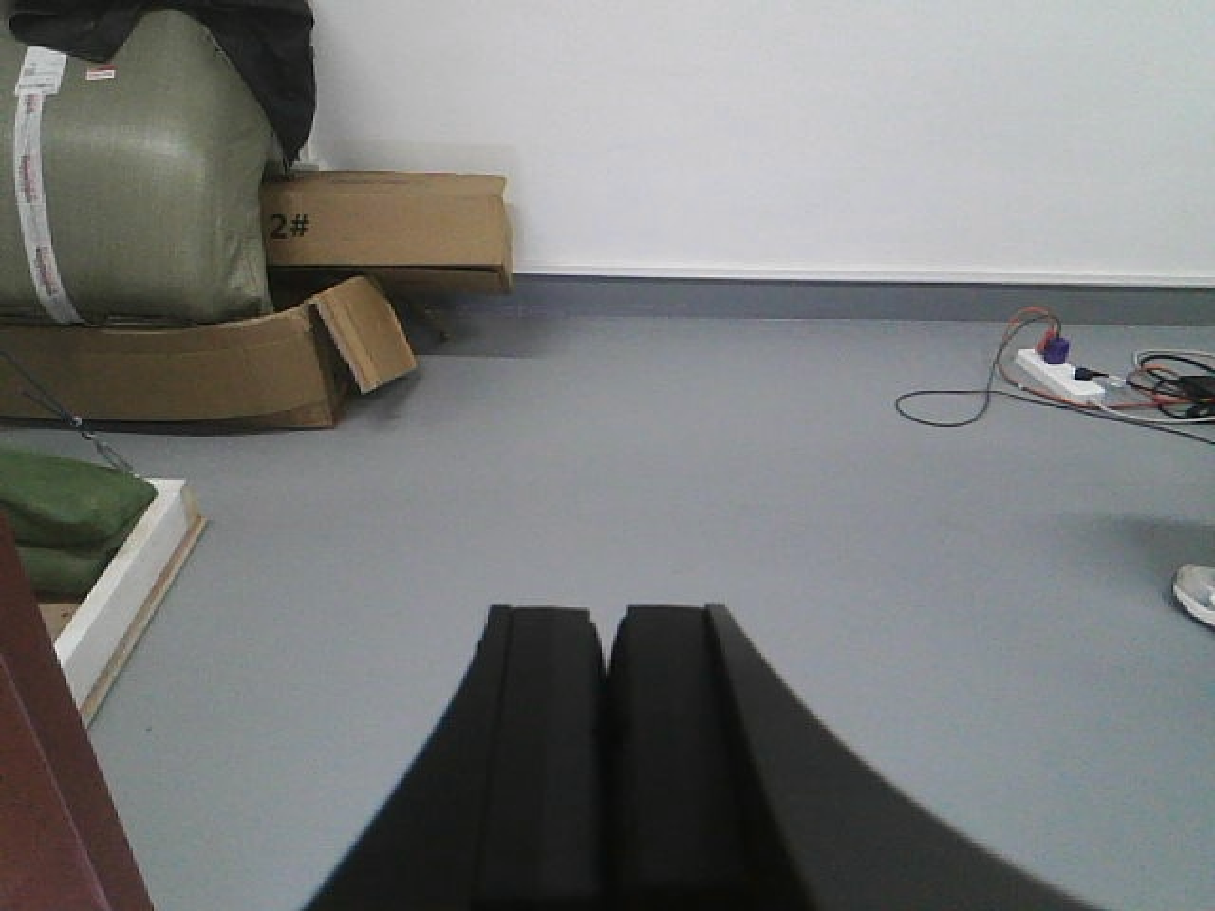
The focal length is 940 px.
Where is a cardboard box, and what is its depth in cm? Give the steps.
Pixel: (424, 232)
Edges: (387, 173), (387, 291)
Apparent size = 291 - 173 = 118 px
True size ~ 26.1 cm
Distance from the camera = focal length * true size / apparent size = 940 * 26.1 / 118 = 207.9 cm
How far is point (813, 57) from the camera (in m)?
2.025
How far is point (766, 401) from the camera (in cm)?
201.9
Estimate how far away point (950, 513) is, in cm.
168.9
